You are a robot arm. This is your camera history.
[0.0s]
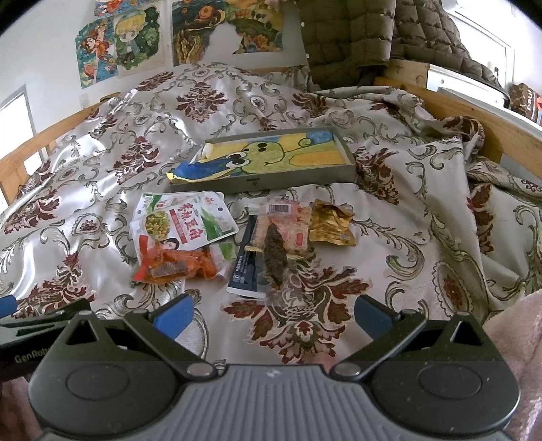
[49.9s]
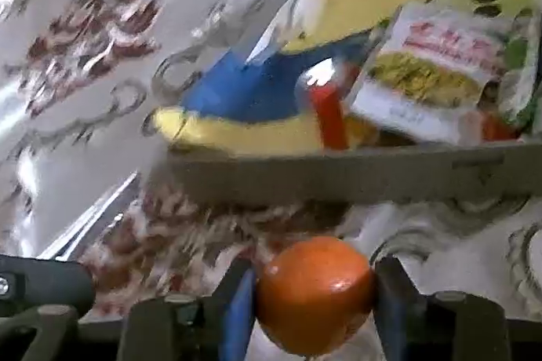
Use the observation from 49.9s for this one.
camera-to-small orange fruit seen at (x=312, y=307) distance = 12.9 centimeters
